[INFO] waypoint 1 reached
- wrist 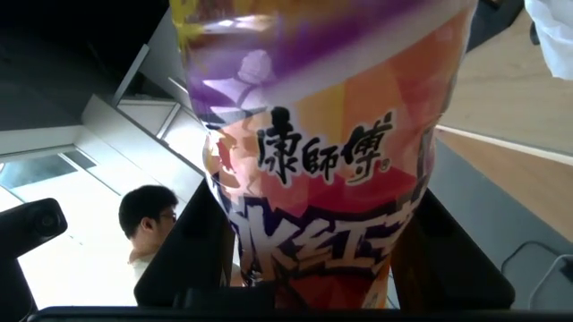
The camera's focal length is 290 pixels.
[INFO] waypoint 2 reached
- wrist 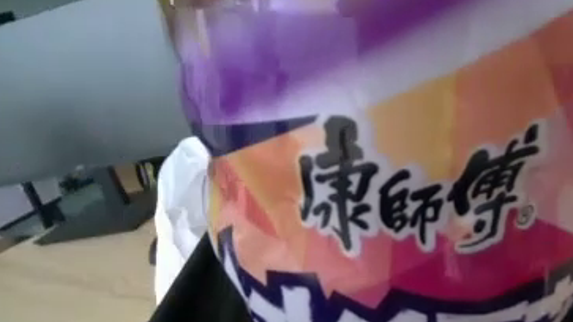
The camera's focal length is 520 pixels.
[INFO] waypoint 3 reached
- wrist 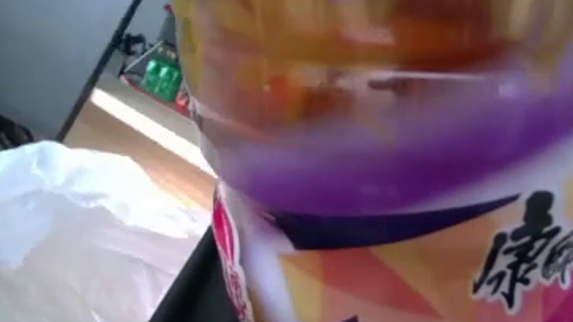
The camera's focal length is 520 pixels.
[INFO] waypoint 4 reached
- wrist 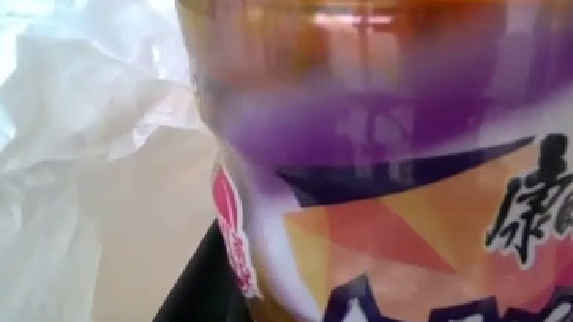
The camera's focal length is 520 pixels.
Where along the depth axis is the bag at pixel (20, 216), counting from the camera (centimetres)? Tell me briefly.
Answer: Approximately 15.0cm.
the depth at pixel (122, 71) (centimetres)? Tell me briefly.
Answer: Maybe 15.4cm.
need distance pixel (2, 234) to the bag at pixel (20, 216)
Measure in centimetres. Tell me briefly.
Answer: Somewhere around 0.7cm.
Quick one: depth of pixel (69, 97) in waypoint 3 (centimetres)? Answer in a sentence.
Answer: I'd say 66.8cm.
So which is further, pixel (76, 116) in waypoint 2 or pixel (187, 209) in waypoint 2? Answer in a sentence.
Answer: Pixel (76, 116) in waypoint 2 is further.
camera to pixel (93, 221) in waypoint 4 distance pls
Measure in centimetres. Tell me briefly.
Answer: Looks like 16.9cm.
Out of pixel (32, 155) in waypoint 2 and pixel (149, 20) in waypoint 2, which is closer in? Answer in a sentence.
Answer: The nearer one is pixel (149, 20) in waypoint 2.
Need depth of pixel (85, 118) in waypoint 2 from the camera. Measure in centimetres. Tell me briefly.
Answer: 103.4cm.
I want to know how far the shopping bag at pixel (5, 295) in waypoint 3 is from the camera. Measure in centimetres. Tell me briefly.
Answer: Roughly 45.7cm from the viewpoint.
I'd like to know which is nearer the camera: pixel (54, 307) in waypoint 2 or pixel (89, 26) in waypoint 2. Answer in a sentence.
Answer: The closer one is pixel (54, 307) in waypoint 2.
